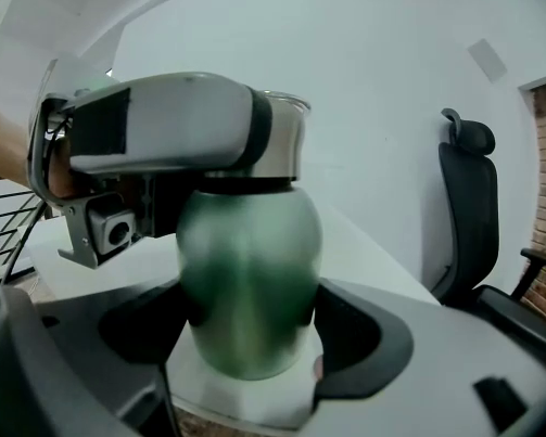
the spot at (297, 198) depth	8.0 centimetres
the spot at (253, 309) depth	7.6 centimetres
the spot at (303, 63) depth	49.2 centimetres
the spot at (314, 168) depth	59.8 centimetres
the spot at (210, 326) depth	8.3 centimetres
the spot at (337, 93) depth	51.4 centimetres
